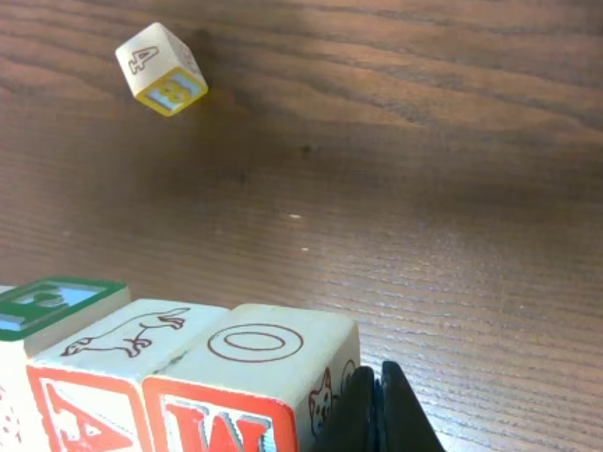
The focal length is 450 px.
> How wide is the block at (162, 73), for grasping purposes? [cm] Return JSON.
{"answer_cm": 3.7}
